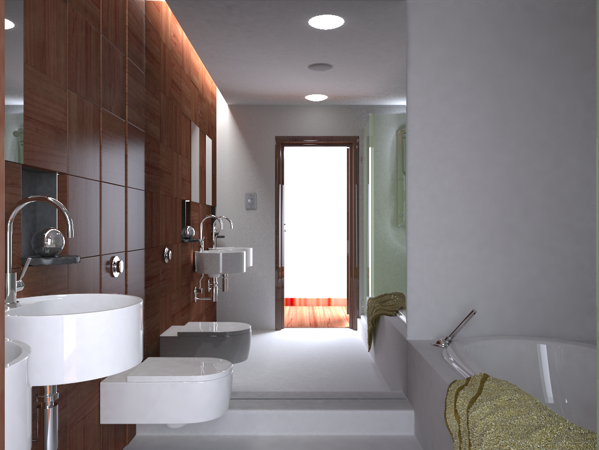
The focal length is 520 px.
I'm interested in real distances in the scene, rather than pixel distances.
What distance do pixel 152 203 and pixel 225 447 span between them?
4.33ft

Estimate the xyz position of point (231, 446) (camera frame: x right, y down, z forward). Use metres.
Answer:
(-0.33, 1.08, 2.55)

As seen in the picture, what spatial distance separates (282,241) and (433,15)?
150cm

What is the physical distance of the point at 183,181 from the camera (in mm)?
2846

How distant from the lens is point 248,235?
2.84m

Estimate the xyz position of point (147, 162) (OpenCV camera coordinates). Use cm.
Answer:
(-83, -34, 285)

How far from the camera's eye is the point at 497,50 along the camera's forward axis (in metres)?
2.87

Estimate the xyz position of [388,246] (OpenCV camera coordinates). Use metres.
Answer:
(0.49, 0.12, 2.85)

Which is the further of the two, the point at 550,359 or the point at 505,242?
the point at 505,242

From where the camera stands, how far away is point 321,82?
285 centimetres

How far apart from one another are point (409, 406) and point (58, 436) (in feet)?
5.58

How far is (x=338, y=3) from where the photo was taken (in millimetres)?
2846

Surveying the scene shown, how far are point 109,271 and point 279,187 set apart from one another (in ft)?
3.28

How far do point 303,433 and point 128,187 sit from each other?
5.05ft

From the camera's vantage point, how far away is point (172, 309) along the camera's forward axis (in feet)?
9.34

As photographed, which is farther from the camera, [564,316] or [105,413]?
[564,316]

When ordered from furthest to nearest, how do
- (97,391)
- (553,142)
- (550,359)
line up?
(553,142) > (550,359) > (97,391)

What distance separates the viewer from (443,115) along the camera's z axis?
287cm

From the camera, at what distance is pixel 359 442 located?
259 cm

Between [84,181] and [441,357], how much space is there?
1788 mm

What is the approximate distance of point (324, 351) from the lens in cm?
285

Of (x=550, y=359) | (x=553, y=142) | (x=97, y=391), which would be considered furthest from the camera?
(x=553, y=142)

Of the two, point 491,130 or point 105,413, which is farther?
point 491,130
